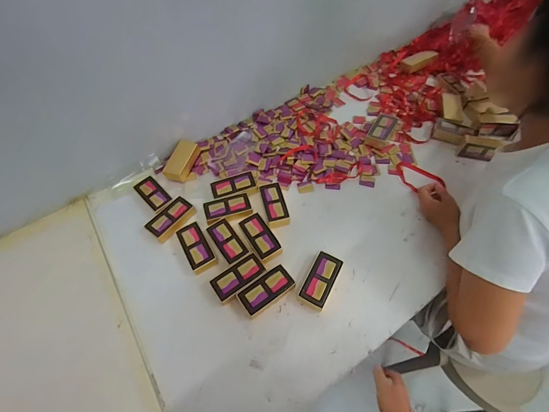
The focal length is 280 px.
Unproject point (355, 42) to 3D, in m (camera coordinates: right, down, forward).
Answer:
(0.310, -0.630, 1.082)

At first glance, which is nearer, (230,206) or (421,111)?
(230,206)

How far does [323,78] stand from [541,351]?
1013mm

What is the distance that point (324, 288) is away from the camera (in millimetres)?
577

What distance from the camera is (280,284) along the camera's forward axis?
1.918 ft

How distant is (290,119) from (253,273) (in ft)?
1.66

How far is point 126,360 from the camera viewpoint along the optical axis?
55.0 centimetres

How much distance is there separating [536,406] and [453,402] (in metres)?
0.36

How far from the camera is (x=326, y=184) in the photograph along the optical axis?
29.48 inches

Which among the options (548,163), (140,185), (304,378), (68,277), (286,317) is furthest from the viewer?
(140,185)

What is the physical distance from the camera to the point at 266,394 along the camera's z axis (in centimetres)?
50.5

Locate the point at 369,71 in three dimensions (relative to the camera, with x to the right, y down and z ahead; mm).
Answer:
(340, -480, 1008)

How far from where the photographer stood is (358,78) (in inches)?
38.85

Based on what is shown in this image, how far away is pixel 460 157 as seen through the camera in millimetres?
785

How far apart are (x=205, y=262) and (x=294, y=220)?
0.761ft

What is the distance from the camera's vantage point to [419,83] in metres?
0.97

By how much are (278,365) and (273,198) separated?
36.1 centimetres

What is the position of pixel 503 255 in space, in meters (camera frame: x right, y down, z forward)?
(0.344, 0.074, 0.424)

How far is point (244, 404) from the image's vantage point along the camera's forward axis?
0.50 metres

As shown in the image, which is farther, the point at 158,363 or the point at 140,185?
the point at 140,185

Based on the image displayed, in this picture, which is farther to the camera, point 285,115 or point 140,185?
point 285,115

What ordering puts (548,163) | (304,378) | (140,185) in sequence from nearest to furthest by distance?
(548,163)
(304,378)
(140,185)

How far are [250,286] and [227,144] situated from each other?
434 mm
